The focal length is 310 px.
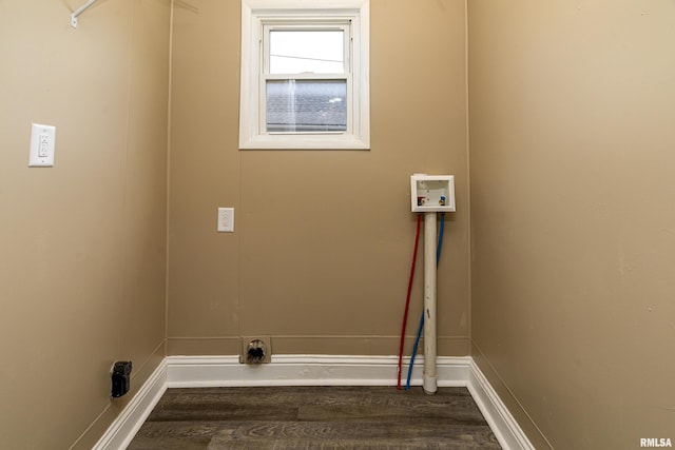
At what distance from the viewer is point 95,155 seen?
1149 mm

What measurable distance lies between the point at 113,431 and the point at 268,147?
4.81ft

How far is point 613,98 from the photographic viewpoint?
0.80 m

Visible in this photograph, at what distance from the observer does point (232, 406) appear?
156 centimetres

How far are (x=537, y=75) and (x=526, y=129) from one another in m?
0.19

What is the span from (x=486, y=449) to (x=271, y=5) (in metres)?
2.46

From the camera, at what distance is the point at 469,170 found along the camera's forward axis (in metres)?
1.75

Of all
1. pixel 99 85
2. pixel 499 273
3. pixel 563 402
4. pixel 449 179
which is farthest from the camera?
pixel 449 179

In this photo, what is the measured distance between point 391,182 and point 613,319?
1.15 meters

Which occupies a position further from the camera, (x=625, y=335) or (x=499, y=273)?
(x=499, y=273)

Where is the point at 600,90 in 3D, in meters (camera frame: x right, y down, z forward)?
(0.71, -0.37, 0.84)

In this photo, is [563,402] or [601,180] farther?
[563,402]

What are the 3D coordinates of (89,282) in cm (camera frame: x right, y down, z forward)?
(-90, 21, 112)

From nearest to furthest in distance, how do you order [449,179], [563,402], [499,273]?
[563,402] < [499,273] < [449,179]

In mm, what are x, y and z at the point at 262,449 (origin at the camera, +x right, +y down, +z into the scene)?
(-314, 937, 1285)

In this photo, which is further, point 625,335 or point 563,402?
point 563,402

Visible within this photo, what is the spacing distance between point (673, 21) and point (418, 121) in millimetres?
1145

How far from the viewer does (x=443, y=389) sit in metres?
1.70

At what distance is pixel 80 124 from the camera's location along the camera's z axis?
1076 mm

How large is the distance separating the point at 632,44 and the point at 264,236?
5.25 feet

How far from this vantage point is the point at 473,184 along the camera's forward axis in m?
1.72

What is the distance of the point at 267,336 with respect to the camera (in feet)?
5.74

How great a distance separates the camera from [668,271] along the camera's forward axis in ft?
2.19
